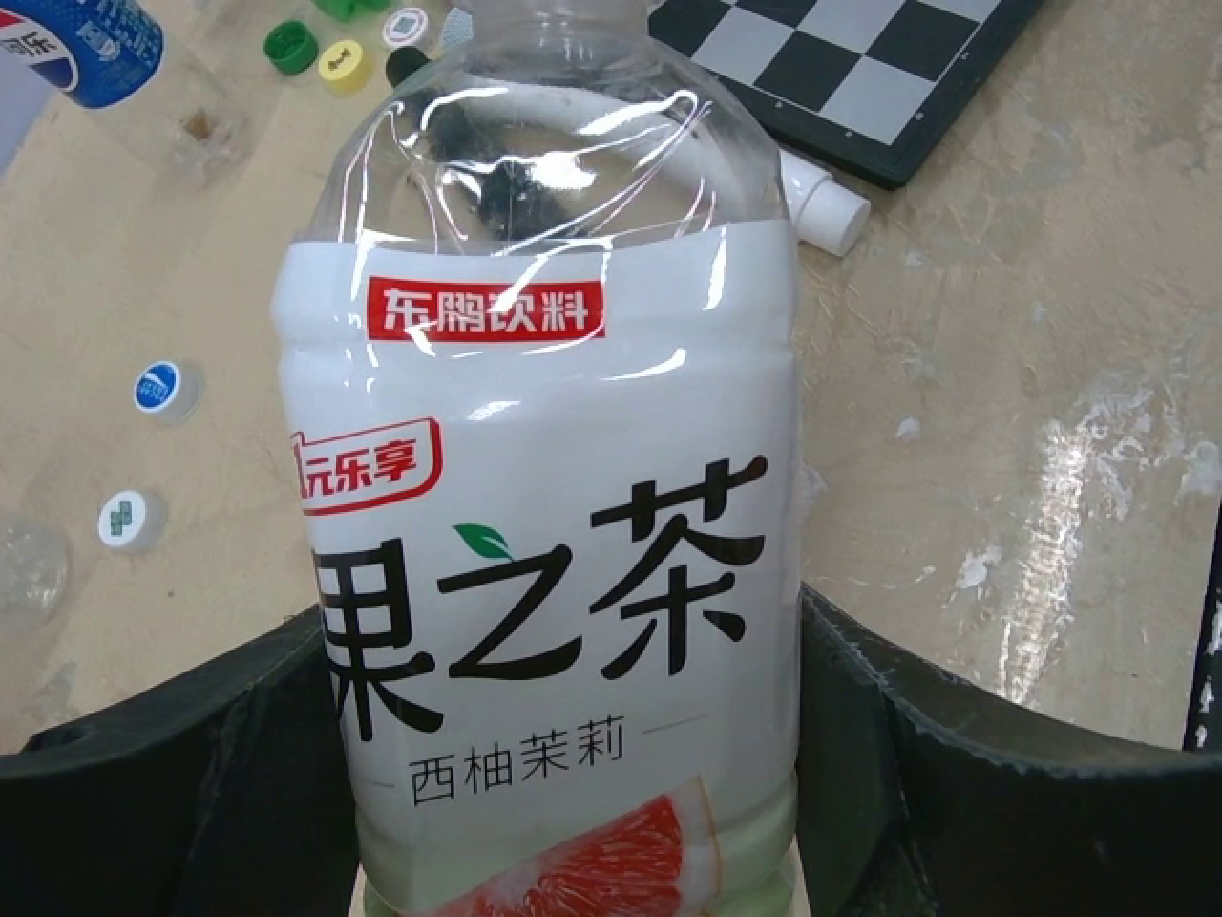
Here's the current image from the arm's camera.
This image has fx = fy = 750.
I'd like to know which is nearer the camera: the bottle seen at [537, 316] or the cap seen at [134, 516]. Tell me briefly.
Pretty sure it's the bottle.
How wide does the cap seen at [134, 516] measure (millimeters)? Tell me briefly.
My estimate is 32mm.
